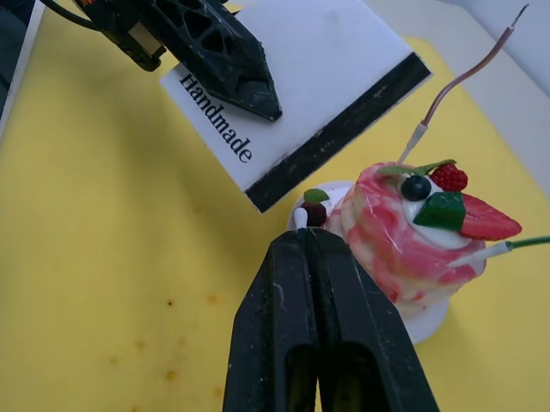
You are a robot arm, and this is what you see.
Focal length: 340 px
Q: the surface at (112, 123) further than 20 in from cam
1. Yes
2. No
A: 2. No
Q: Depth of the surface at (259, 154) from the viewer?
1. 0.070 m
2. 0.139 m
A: 2. 0.139 m
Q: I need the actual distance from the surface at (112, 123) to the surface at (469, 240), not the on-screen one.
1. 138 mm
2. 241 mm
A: 2. 241 mm
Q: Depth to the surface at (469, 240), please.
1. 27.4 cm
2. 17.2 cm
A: 2. 17.2 cm
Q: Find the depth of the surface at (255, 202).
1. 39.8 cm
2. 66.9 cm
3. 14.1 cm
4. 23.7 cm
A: 3. 14.1 cm
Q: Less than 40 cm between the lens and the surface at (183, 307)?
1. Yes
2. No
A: 1. Yes
